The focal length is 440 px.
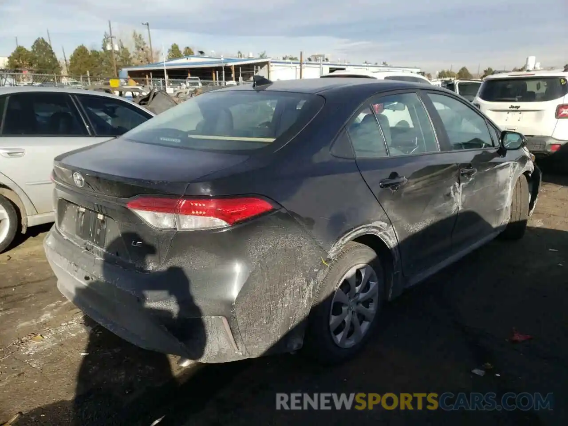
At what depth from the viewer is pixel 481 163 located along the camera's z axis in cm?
378

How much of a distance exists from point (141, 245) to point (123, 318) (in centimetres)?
44

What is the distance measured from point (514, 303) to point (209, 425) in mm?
2696

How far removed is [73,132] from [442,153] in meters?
3.87

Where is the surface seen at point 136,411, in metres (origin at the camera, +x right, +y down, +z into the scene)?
(-0.81, 1.09, 2.42)

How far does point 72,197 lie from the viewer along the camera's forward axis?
2.54 meters

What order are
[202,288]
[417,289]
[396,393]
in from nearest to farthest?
[202,288] → [396,393] → [417,289]

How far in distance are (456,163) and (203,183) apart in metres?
2.23

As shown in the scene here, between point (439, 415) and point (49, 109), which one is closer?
point (439, 415)

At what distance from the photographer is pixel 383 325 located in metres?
3.33

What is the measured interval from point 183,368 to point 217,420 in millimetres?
500

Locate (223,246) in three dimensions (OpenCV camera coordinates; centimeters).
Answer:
(-28, 16, 207)

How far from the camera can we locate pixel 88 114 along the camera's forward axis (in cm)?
504

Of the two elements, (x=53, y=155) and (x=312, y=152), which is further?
(x=53, y=155)

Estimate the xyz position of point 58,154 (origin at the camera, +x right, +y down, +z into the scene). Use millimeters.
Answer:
(-2371, -619, 4645)

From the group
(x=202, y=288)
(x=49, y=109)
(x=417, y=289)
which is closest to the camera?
(x=202, y=288)

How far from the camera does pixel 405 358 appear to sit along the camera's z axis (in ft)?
9.57

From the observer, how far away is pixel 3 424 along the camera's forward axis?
7.61 ft

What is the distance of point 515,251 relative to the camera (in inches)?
189

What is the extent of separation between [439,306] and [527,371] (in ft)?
2.92

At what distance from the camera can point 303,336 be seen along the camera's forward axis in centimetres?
247

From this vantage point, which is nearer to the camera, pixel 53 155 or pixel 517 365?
pixel 517 365

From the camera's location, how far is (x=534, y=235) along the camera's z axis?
530 centimetres
